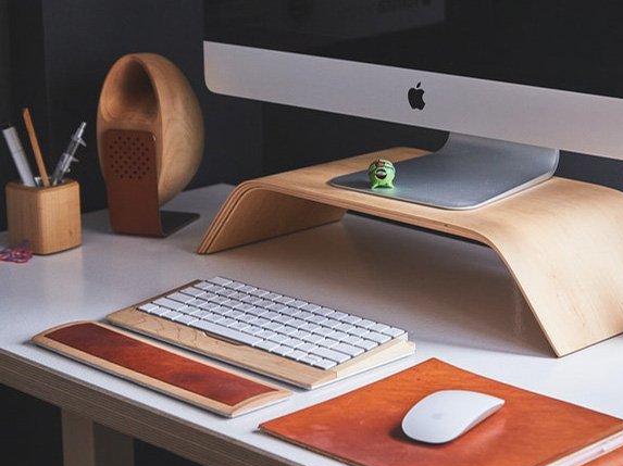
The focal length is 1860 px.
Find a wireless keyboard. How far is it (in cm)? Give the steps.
Pixel: (266, 331)
Endpoints: (110, 314), (410, 353)
Span in pixels = sqrt((410 - 110)**2 + (353 - 314)**2) = 303 px
Physical span ~ 30.8 cm
Distance from the camera = focal length * physical span / span in pixels = 1860 * 30.8 / 303 = 189.1 cm
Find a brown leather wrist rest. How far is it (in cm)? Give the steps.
Pixel: (160, 367)
Endpoints: (34, 337), (286, 395)
Span in pixels = sqrt((286 - 34)**2 + (395 - 337)**2) = 259 px
Physical span ~ 25.4 cm
Distance from the camera = focal length * physical span / span in pixels = 1860 * 25.4 / 259 = 182.4 cm
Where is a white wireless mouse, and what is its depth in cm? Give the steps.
Pixel: (448, 415)
Endpoints: (401, 428), (502, 399)
Span in pixels = sqrt((502 - 401)**2 + (428 - 399)**2) = 105 px
Physical span ~ 9.5 cm
Distance from the camera = focal length * physical span / span in pixels = 1860 * 9.5 / 105 = 168.3 cm
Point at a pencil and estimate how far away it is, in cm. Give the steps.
Pixel: (36, 148)
Endpoints: (25, 106), (47, 186)
Span in pixels = sqrt((47 - 25)**2 + (186 - 106)**2) = 83 px
Physical span ~ 9.6 cm
Distance from the camera = focal length * physical span / span in pixels = 1860 * 9.6 / 83 = 215.1 cm
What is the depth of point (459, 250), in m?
2.240
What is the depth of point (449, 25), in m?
2.007
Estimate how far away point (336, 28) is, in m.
2.124
